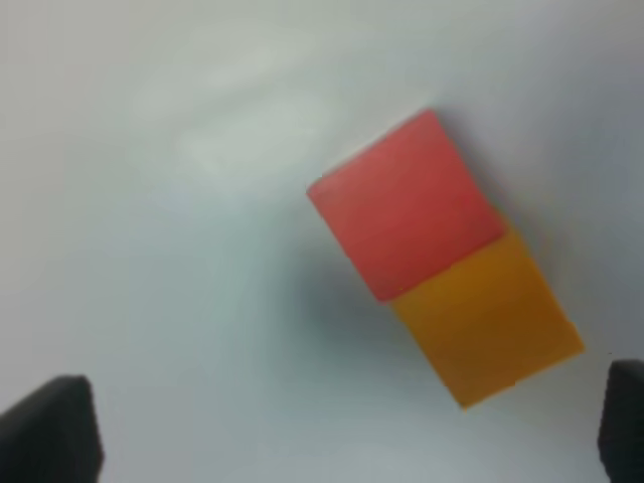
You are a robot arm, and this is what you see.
The breadth of the orange block near x=486, y=321 is about 3.8 cm.
For the red block near x=406, y=210, the width is 3.9 cm.
From where the picture was taken, the red block near x=406, y=210 is about 16.4 cm away.
